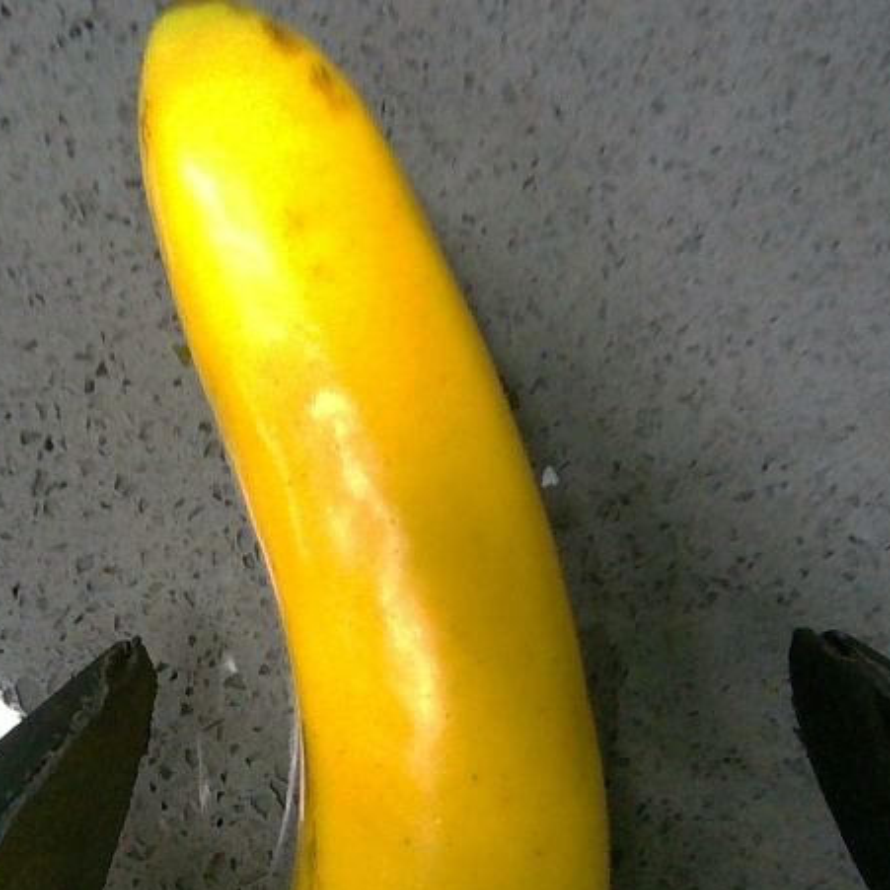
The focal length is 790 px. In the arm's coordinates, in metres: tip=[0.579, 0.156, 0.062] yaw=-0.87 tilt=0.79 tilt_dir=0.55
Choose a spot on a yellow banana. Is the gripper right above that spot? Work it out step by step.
Yellow banana: at (454, 823)
Going straight down, the gripper lands at: (445, 659)
Gap right in the picture: about -0.002 m
Gap up in the picture: about -0.018 m
Picture right, in the arm's axes = (cos(yaw), sin(yaw)) = (cos(-0.87), sin(-0.87)) = (0.645, -0.764)
Picture up, in the arm's axes = (-sin(yaw), cos(yaw)) = (0.764, 0.645)
Move = gap right * picture right + gap up * picture up = -0.002 * (0.645, -0.764) + (-0.018) * (0.764, 0.645) = (-0.015, -0.010) m
Goal = tip + move = (0.579, 0.156) + (-0.015, -0.010) = (0.564, 0.146) m
Length of the move = sqrt((-0.015)^2 + (-0.010)^2) = 0.018 m
Lined up (within 0.02 m)? 0.018 < 0.02, so yes
